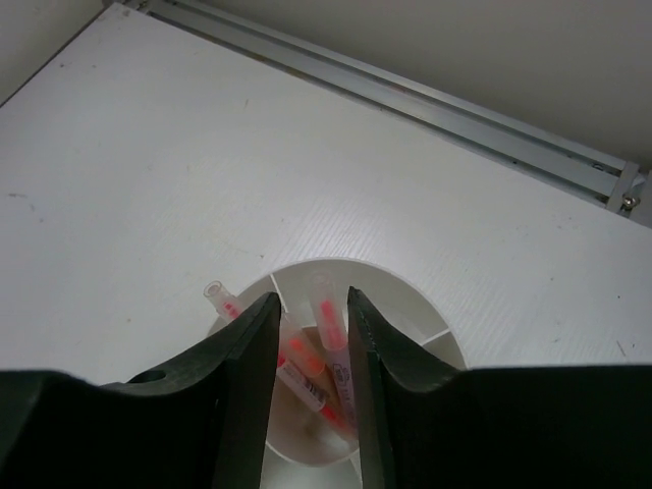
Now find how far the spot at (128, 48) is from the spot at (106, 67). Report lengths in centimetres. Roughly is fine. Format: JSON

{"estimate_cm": 4}

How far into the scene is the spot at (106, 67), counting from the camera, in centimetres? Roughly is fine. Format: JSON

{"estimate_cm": 46}

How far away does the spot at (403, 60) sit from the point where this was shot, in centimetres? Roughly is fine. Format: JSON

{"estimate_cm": 41}

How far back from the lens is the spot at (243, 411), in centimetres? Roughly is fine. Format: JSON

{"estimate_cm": 9}

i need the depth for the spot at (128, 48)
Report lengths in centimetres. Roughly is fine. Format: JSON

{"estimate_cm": 47}

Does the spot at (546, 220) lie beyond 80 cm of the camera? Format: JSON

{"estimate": false}

